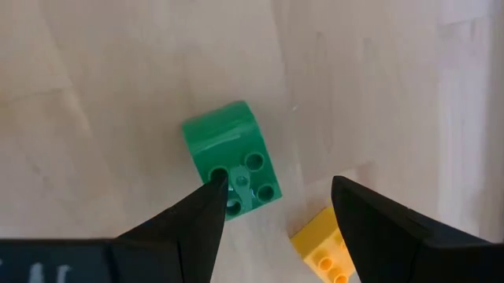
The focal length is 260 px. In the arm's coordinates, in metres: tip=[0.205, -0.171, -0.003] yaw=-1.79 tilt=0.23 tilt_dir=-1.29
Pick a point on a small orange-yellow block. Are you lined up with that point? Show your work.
Small orange-yellow block: pixel (317, 242)
Spot straight below the gripper: (275, 183)
Error right in the picture ≈ 0.020 m
Error up in the picture ≈ -0.028 m
Picture right, in the arm's axes = (cos(yaw), sin(yaw)) = (cos(-1.79), sin(-1.79)) = (-0.217, -0.976)
Picture up, in the arm's axes = (-sin(yaw), cos(yaw)) = (0.976, -0.217)
Move = error right × picture right + error up × picture up = 0.020 × (-0.217, -0.976) + (-0.028) × (0.976, -0.217) = (-0.032, -0.013) m
New position = tip + move = (0.205, -0.171) + (-0.032, -0.013) = (0.173, -0.184) m
Length of the move = √((-0.032)² + (-0.013)²) = 0.035 m
Lined up (within 0.02 m)? 0.035 ≥ 0.02, so no
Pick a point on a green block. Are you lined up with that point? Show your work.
Green block: pixel (224, 141)
Spot straight below the gripper: (275, 183)
Error right in the picture ≈ -0.022 m
Error up in the picture ≈ 0.023 m
Picture right, in the arm's axes = (cos(yaw), sin(yaw)) = (cos(-1.79), sin(-1.79)) = (-0.217, -0.976)
Picture up, in the arm's axes = (-sin(yaw), cos(yaw)) = (0.976, -0.217)
Move = error right × picture right + error up × picture up = -0.022 × (-0.217, -0.976) + 0.023 × (0.976, -0.217) = (0.027, 0.016) m
New position = tip + move = (0.205, -0.171) + (0.027, 0.016) = (0.232, -0.155) m
Length of the move = √(0.027² + 0.016²) = 0.031 m
Lined up (within 0.02 m)? 0.031 ≥ 0.02, so no
